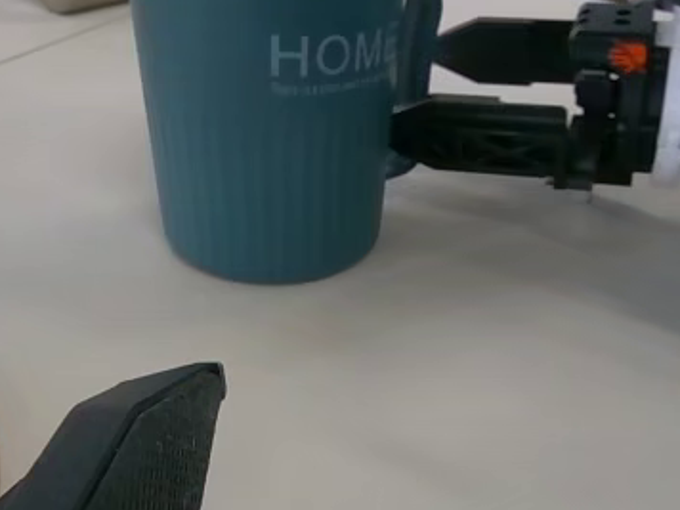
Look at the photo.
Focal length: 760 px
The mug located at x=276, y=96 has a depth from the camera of twenty-one centimetres.
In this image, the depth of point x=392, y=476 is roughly seventeen centimetres.
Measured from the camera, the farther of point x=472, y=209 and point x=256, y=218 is point x=472, y=209.
